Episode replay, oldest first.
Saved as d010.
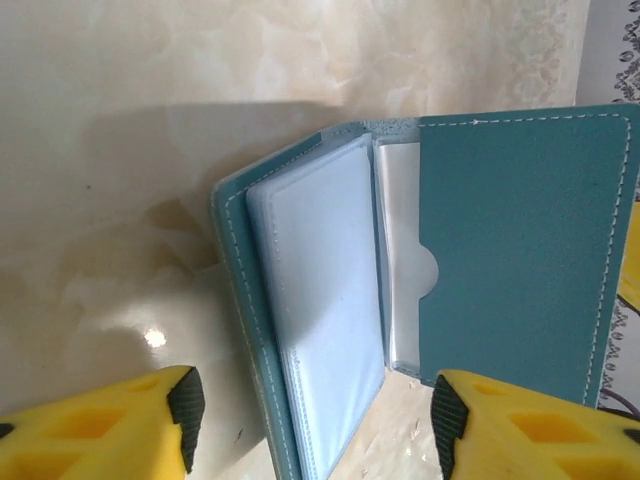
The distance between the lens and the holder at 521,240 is 0.12m.
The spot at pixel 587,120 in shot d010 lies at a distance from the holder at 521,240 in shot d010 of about 0.04m.
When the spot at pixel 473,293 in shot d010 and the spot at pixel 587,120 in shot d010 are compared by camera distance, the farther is the spot at pixel 473,293 in shot d010.
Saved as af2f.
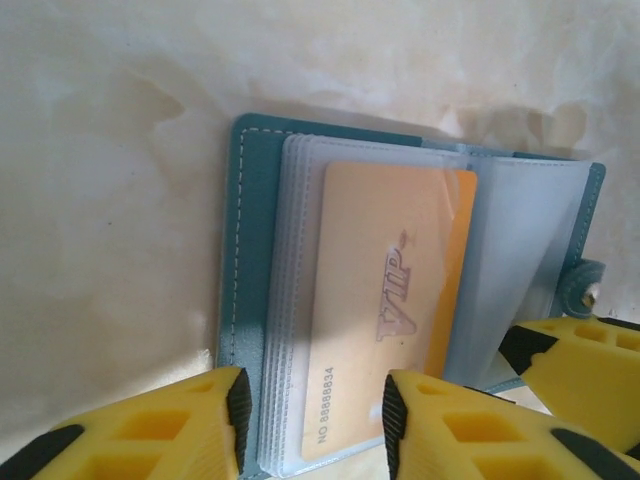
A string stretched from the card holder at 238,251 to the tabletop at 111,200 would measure 0.03m.
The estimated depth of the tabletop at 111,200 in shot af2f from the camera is 0.08m.
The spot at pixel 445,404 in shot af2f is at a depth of 0.07m.
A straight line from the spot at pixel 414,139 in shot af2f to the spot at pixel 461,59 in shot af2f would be 0.03m long.
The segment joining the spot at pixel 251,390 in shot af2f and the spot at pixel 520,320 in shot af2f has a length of 0.11m.
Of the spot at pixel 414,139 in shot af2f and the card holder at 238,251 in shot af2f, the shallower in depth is the card holder at 238,251 in shot af2f.
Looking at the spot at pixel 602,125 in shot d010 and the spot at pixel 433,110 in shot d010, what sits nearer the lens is the spot at pixel 602,125 in shot d010.
